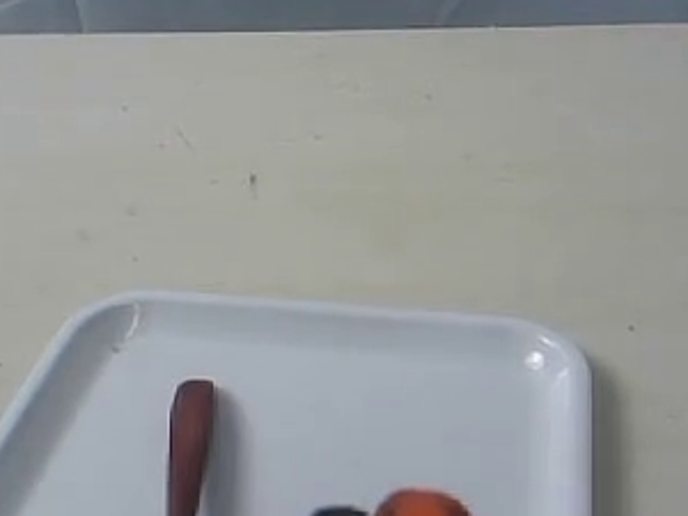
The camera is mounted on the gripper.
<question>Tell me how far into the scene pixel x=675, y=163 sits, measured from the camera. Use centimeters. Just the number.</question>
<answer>52.8</answer>
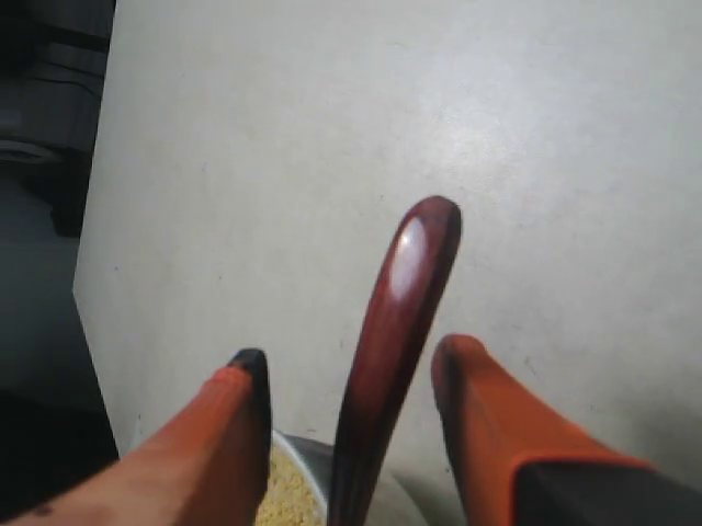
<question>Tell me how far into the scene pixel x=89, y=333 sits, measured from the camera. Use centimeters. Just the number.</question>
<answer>64.1</answer>
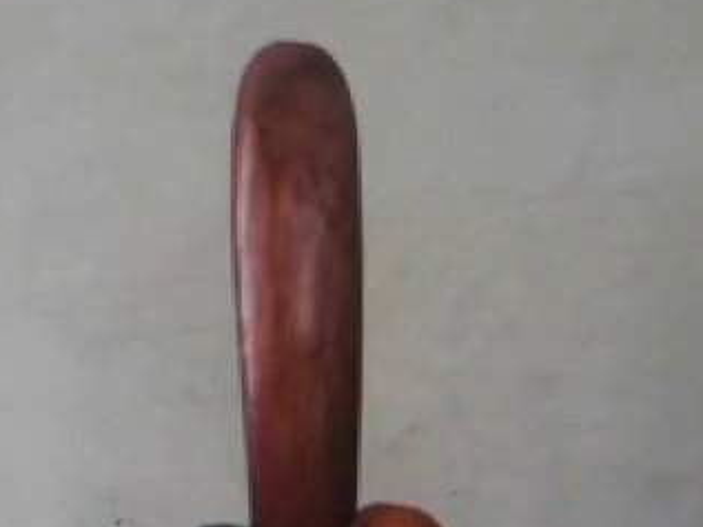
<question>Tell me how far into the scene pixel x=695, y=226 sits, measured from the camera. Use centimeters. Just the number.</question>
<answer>20.3</answer>
